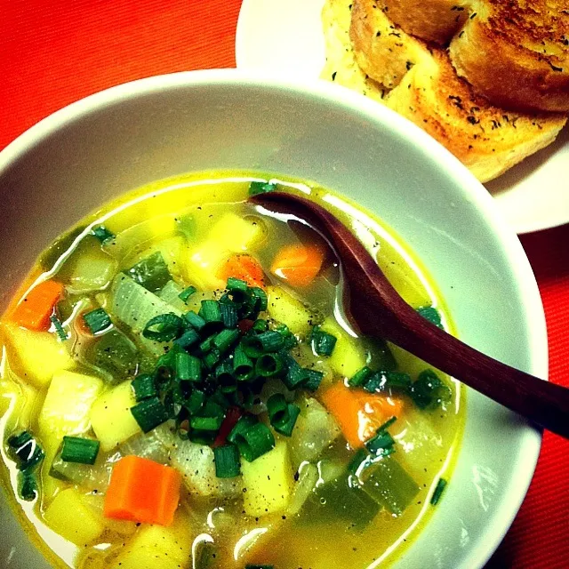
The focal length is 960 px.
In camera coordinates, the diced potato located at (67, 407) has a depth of 23 cm.
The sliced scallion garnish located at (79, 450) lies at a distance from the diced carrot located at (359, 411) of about 7 cm.
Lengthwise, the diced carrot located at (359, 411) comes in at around 2 cm.
